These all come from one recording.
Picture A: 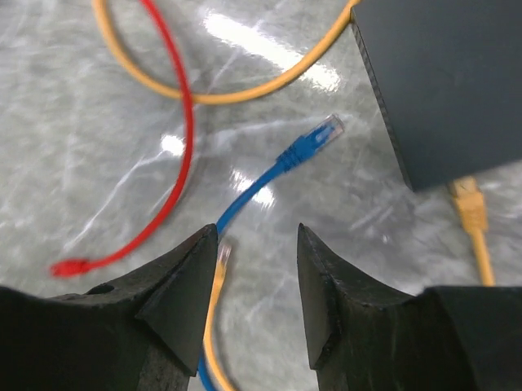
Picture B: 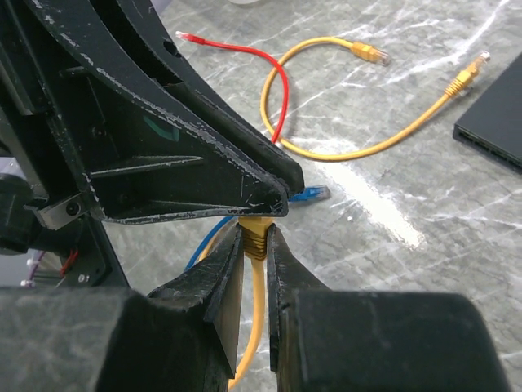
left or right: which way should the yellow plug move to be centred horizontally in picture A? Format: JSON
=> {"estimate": "left"}
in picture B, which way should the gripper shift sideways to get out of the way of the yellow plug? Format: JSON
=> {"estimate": "left"}
